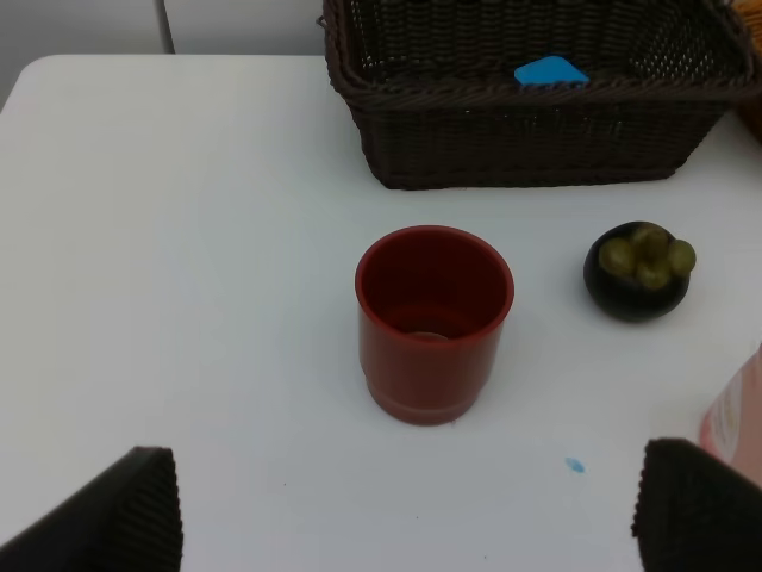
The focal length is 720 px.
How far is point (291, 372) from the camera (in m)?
0.454
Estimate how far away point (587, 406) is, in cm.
44.5
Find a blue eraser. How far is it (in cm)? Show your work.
Location: (550, 72)
Opposite edges: (514, 71), (584, 71)
Span in pixels = 584 - 514 = 70 px
True span ≈ 5.8 cm
Distance from the camera = focal length * true span / span in pixels = 720 * 5.8 / 70 = 59.7 cm
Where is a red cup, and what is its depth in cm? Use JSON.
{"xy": [433, 322], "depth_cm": 46.1}
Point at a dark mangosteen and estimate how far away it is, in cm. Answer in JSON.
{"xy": [638, 272], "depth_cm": 45.2}
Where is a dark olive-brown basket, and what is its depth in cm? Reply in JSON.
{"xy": [525, 143], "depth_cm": 51.9}
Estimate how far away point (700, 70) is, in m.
0.574
